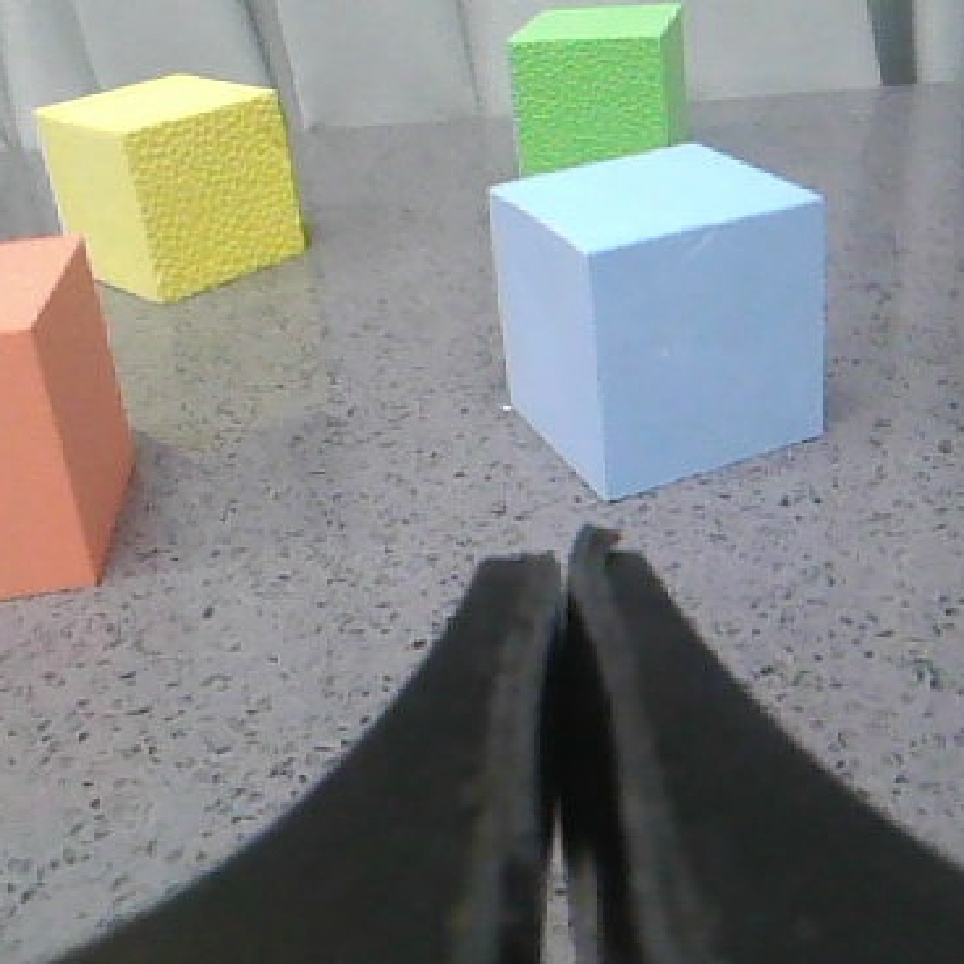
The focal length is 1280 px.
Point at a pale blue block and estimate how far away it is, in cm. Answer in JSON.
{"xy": [664, 268], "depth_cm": 28.0}
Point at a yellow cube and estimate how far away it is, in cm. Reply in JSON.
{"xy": [168, 168], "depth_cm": 42.5}
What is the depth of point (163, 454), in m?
0.337
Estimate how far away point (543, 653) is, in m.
0.101
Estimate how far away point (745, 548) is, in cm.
27.4
